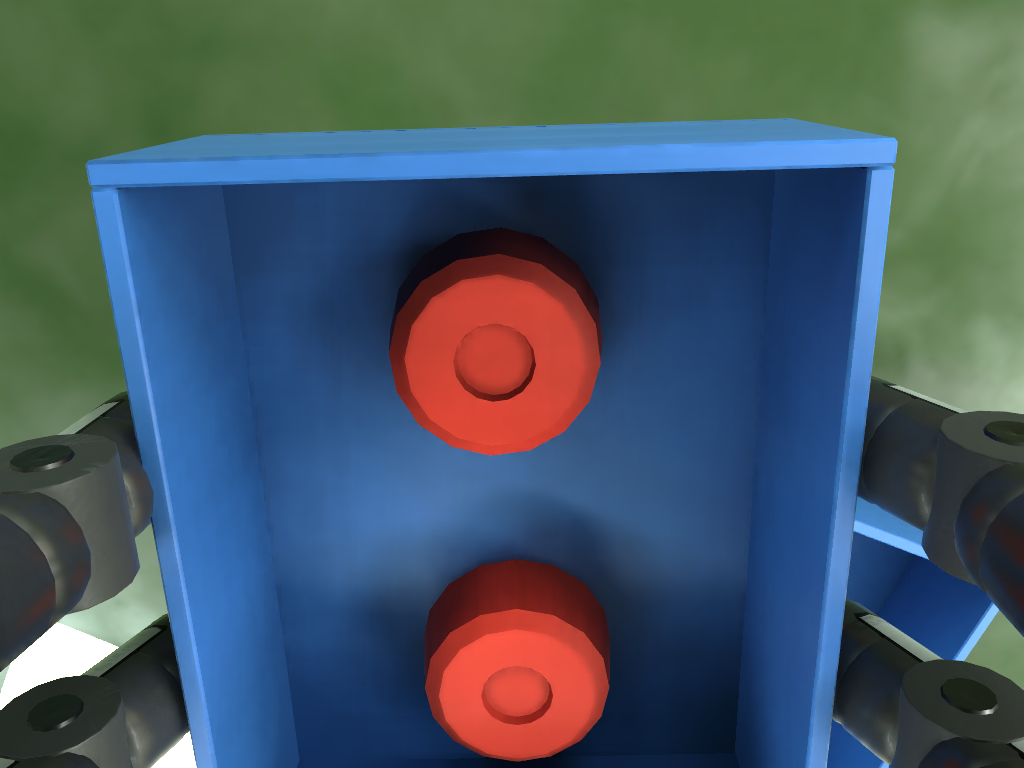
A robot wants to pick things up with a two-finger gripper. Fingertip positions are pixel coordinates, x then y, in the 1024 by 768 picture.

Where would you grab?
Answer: [[372, 646], [667, 645]]

